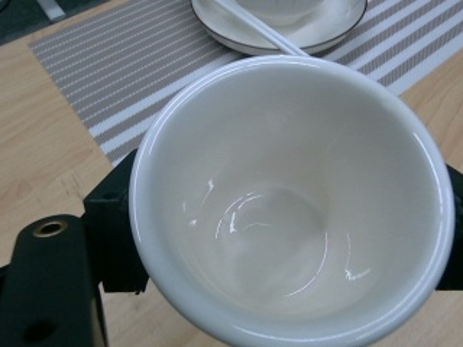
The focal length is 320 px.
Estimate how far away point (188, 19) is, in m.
0.351
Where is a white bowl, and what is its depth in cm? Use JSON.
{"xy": [292, 206], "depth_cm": 10.6}
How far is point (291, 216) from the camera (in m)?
0.105
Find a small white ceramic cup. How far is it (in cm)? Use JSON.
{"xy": [278, 15], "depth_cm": 30.5}
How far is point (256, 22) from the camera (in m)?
0.292
